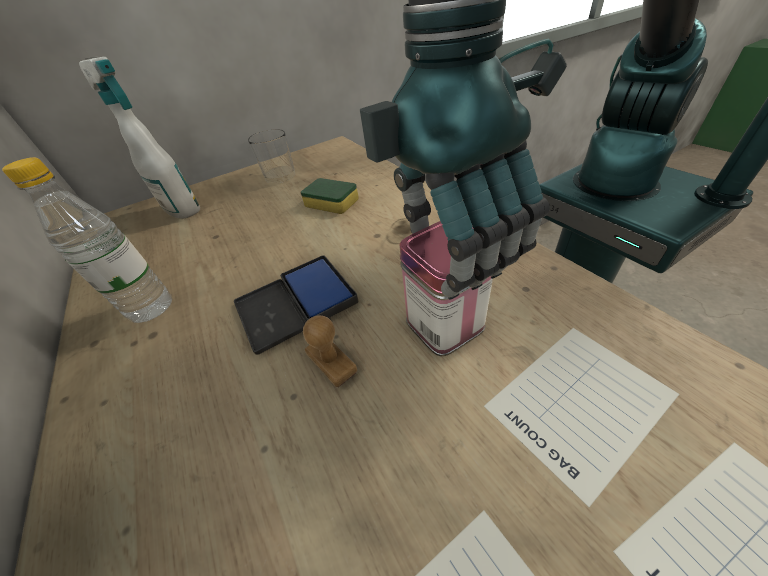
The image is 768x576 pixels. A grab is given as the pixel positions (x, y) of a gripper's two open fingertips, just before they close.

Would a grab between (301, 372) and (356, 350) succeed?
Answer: No

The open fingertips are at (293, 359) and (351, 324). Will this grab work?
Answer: Yes

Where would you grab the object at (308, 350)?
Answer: [[301, 356], [342, 326]]

